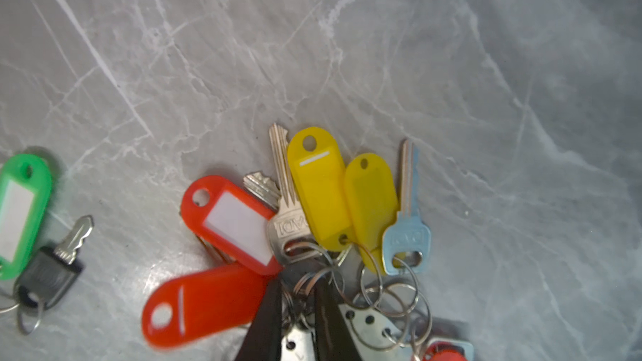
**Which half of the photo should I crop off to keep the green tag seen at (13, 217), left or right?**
Right.

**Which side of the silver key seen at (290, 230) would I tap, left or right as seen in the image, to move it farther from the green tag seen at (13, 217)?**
Left.

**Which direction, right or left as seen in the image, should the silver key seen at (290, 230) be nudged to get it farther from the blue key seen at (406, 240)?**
Left.

